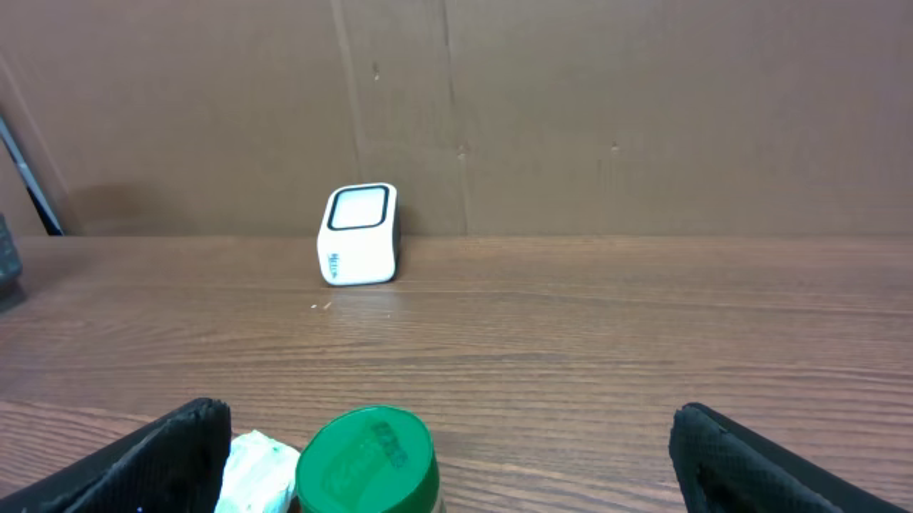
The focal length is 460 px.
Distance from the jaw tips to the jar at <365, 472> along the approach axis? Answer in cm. Approx. 7.9 centimetres.
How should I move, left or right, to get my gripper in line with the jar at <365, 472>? Left.
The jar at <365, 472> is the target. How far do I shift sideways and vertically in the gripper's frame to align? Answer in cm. 4.0 centimetres to the left, 10.7 centimetres down.
